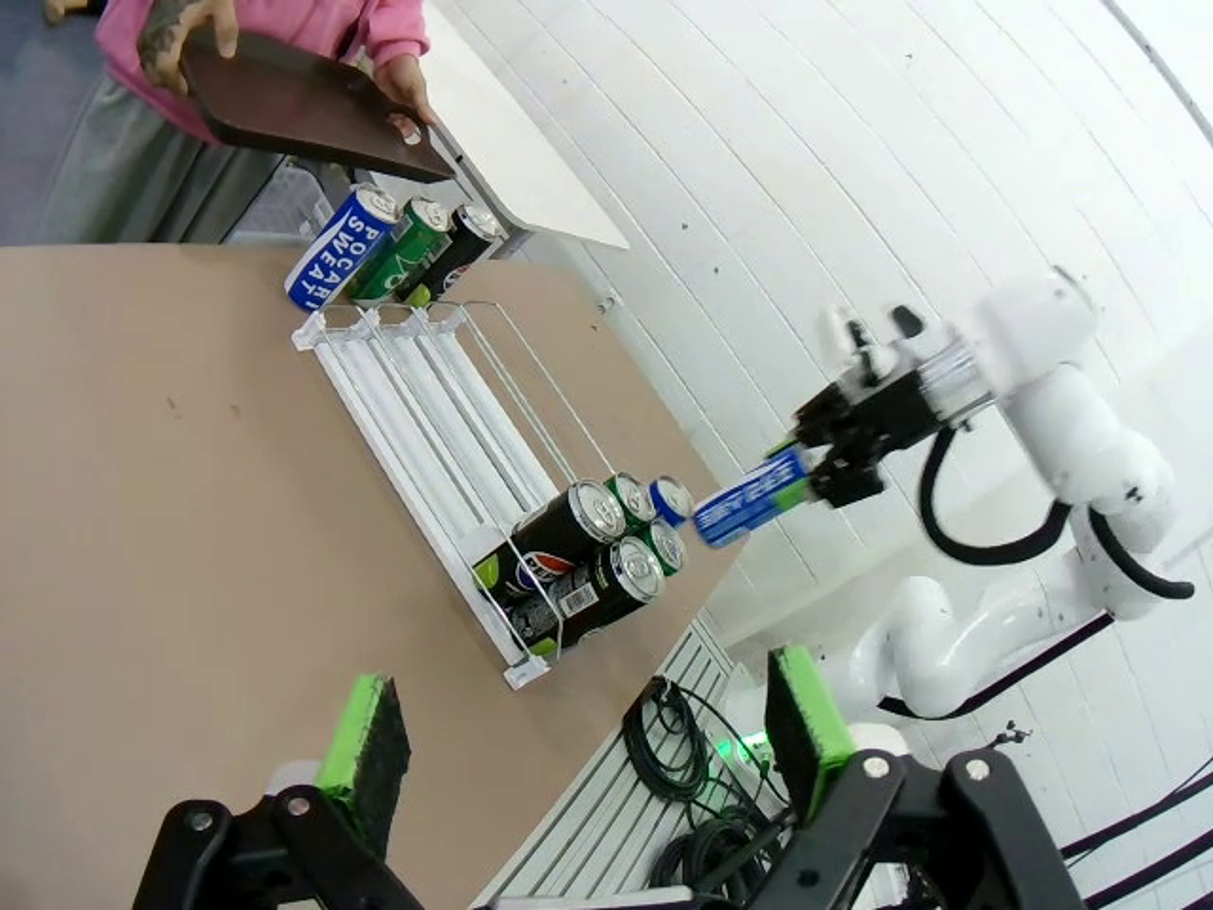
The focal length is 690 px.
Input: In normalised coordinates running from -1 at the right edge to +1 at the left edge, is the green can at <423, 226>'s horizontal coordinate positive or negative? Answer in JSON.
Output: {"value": "positive"}
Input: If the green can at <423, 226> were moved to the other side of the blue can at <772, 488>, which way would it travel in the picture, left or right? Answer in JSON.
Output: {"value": "right"}
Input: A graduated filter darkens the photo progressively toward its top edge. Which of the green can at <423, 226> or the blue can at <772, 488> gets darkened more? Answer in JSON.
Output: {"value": "the green can"}
